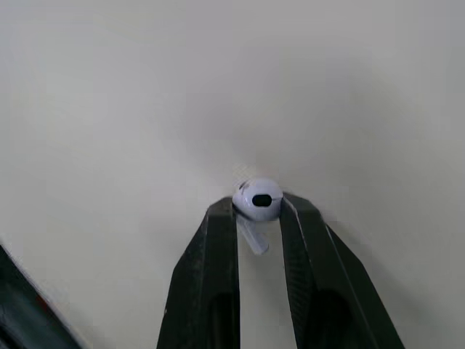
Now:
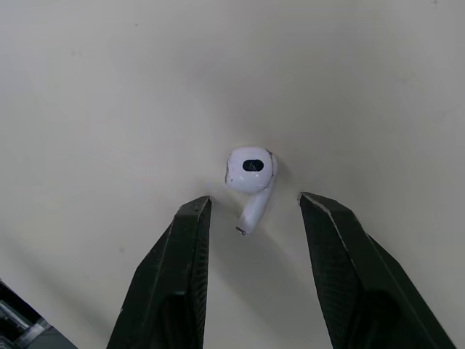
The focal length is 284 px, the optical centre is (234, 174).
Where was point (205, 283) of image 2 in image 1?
on the gripper
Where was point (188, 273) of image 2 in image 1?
on the gripper
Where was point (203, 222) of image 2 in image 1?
on the gripper
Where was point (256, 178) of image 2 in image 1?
moved
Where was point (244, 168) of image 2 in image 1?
moved
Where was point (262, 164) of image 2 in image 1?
moved
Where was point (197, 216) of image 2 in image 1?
on the gripper
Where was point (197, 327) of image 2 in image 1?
on the gripper
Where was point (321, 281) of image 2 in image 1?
on the gripper
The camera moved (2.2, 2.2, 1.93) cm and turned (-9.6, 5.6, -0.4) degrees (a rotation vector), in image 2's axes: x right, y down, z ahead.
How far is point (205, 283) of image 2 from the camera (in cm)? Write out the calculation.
Same point in image 1: it moves with the camera, so can't triangulate
Depth ≈ 7.9 cm
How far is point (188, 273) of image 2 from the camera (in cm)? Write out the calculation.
Same point in image 1: it moves with the camera, so can't triangulate
Depth ≈ 6.2 cm
